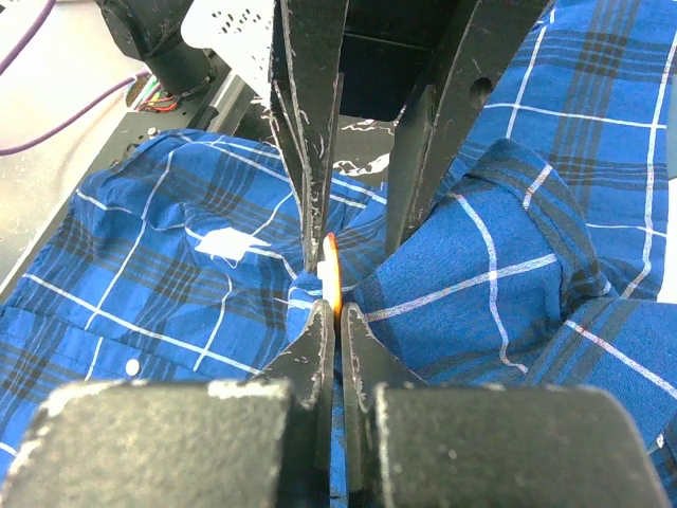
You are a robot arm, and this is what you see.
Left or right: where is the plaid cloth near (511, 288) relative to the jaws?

Hmm, right.

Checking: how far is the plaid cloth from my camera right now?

Depth: 16.9 centimeters.

